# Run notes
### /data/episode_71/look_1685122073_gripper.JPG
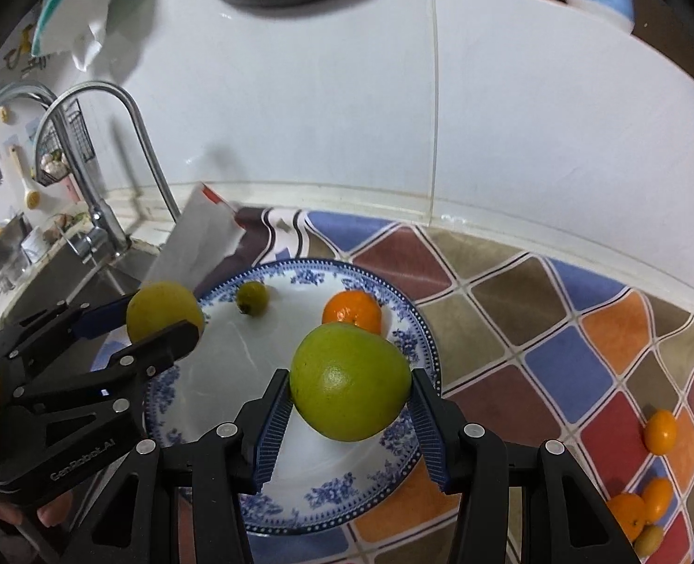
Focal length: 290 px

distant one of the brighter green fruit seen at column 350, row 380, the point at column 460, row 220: the point at column 460, row 220
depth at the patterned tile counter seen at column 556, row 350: 17.7 cm
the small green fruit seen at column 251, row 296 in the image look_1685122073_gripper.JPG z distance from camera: 21.9 cm
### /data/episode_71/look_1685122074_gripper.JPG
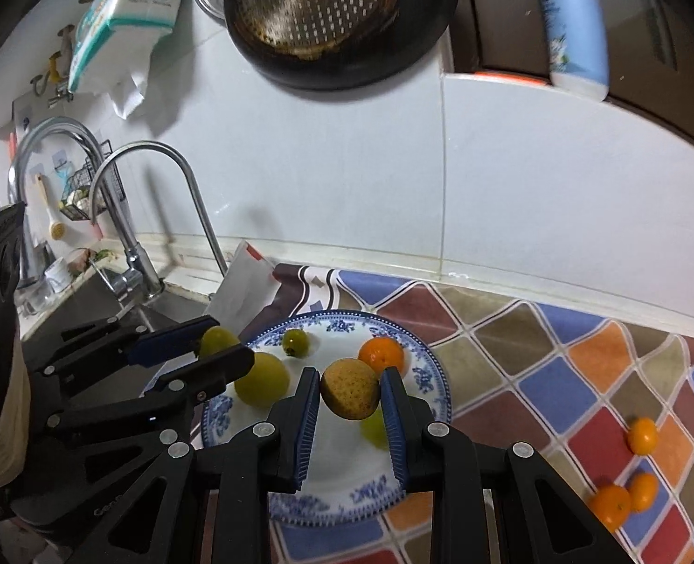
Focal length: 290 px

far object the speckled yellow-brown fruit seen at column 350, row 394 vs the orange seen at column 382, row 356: the orange
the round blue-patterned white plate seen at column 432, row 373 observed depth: 23.2 cm
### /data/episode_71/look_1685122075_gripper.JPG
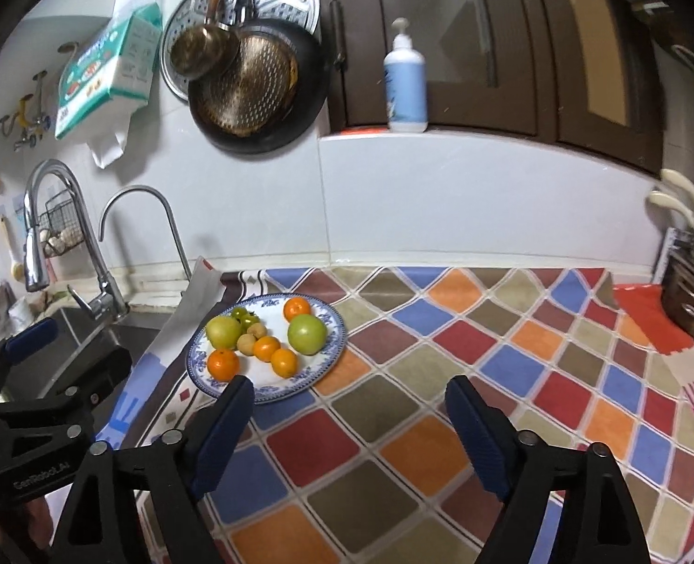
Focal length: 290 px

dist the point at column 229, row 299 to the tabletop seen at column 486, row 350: 41.7 cm
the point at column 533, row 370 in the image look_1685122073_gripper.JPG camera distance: 17.0 cm
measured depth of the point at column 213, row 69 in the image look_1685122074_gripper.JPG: 25.1 cm
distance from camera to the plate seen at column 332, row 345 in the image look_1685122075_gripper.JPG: 34.4 cm
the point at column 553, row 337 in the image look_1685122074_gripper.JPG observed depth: 23.0 cm
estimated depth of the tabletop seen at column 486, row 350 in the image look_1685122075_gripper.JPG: 32.3 cm
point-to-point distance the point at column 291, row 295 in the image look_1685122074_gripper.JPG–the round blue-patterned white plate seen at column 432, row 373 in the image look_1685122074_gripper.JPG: 20.1 cm
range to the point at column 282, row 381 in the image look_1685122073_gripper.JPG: 10.3 cm
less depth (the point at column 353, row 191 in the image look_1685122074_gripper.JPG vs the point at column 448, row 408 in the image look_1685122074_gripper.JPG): the point at column 448, row 408 in the image look_1685122074_gripper.JPG
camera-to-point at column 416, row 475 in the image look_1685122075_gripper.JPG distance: 19.8 cm
